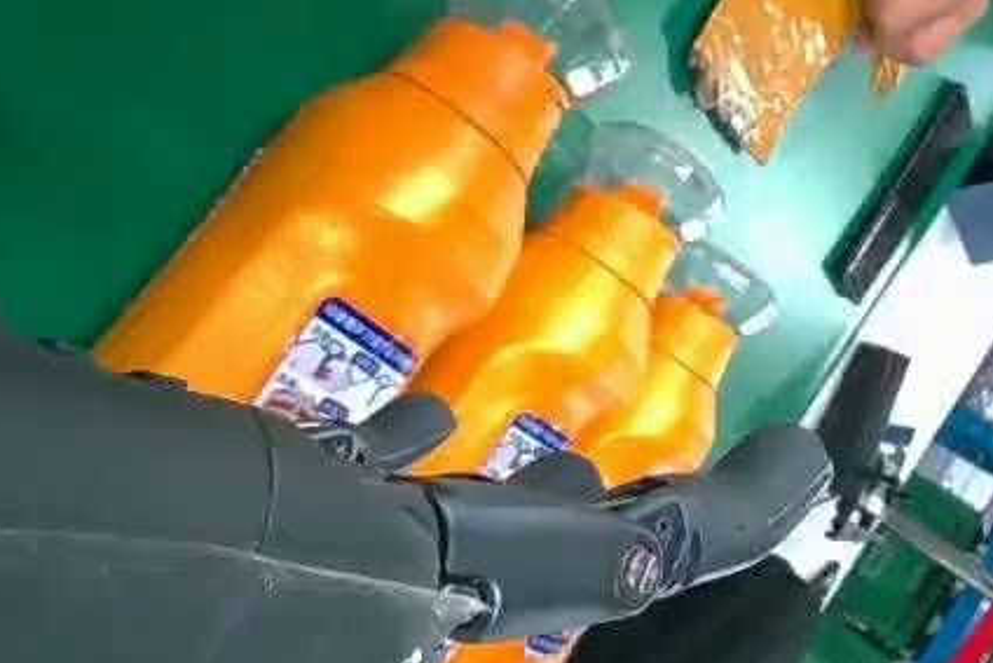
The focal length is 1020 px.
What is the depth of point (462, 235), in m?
0.281
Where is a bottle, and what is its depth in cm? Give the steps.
Position in the image: (350, 256)
Edge pixels: (291, 123), (489, 305)
Size in the image = sqrt((489 - 291)^2 + (305 - 123)^2) = 269 px
True size: about 7.5 cm
Depth = focal length * true size / size in the image = 1020 * 7.5 / 269 = 28.4 cm
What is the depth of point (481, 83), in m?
0.291
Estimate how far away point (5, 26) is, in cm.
22.3
